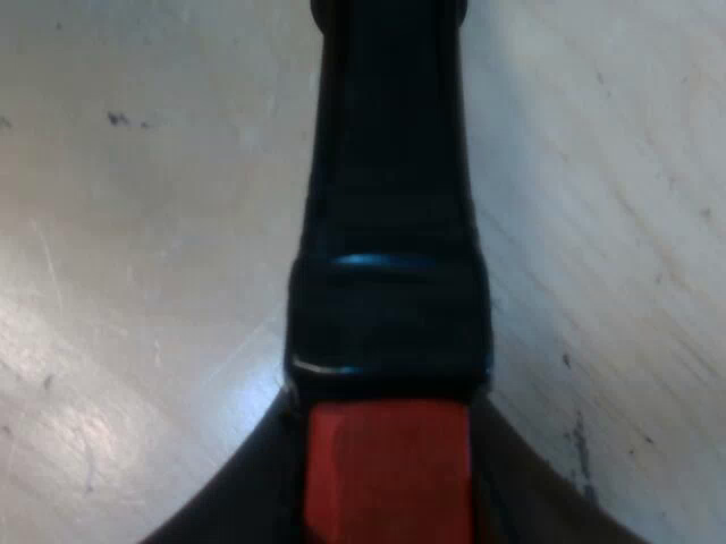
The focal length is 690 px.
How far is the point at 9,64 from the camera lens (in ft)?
0.529

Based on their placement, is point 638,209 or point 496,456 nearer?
point 496,456

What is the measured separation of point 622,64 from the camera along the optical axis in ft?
0.550

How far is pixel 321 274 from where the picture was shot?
0.089 metres

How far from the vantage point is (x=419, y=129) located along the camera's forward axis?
0.328ft

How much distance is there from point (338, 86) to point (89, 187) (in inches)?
3.13

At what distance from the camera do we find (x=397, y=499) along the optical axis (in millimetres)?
81

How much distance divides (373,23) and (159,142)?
72 mm

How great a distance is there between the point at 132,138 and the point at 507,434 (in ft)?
0.371

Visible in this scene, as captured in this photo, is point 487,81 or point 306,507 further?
point 487,81

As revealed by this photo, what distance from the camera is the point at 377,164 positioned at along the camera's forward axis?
0.318 feet

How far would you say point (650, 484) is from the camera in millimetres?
147

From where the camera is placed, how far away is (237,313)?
0.151 m

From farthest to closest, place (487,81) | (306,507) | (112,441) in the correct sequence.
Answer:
1. (487,81)
2. (112,441)
3. (306,507)

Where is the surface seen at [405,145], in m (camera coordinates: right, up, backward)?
(0.005, 0.020, -0.099)

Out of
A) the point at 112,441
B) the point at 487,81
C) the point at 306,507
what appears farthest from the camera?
the point at 487,81

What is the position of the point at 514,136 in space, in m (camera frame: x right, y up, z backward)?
(0.033, 0.035, -0.163)

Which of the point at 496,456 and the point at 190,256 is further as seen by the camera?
the point at 190,256

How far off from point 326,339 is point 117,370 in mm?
79

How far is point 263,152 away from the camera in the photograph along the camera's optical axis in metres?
0.159

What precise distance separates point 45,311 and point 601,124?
13.2 cm

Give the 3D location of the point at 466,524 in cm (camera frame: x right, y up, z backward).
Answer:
(1.1, -2.8, -8.1)

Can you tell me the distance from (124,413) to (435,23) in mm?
99
